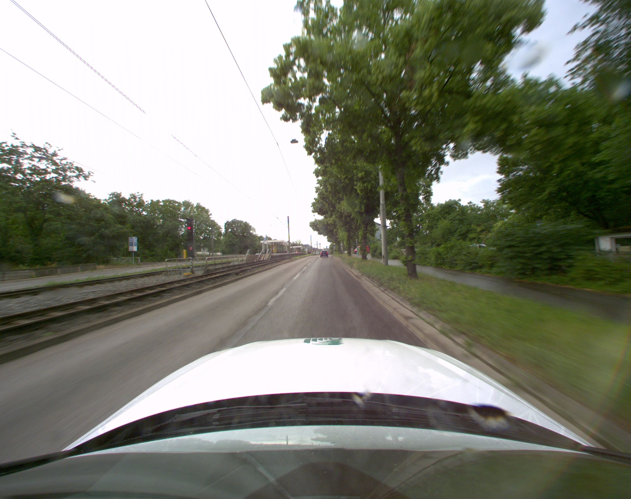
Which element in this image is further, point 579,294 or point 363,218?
point 363,218

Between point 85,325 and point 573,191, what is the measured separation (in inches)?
1020

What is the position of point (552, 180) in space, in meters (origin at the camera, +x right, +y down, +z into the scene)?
(16.22, -4.67, 16.44)

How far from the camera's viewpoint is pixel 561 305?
14.9 feet

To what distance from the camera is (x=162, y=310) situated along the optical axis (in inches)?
255

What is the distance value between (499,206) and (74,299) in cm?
4388

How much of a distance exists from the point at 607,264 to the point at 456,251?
6569 mm

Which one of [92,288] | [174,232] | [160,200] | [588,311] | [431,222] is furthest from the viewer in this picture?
[160,200]

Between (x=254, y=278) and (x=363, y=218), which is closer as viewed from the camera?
(x=254, y=278)

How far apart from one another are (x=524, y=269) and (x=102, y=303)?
563 inches

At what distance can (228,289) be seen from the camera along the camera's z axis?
10139mm

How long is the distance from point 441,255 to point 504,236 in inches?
208

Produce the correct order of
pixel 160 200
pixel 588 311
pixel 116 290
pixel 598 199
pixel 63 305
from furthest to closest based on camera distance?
pixel 160 200 → pixel 598 199 → pixel 116 290 → pixel 63 305 → pixel 588 311

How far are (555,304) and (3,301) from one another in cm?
1667

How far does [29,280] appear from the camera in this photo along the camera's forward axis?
1879 centimetres

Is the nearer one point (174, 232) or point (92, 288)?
point (92, 288)

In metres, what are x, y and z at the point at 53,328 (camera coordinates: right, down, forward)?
(-5.36, 1.60, 4.74)

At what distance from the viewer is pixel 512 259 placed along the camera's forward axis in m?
8.99

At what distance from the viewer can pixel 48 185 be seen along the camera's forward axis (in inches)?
1130

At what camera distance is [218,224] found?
6562 centimetres

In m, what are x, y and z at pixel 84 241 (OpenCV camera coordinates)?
(-27.52, -0.80, 27.63)

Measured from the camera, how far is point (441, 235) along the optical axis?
39.9 metres

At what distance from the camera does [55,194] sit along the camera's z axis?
2802cm
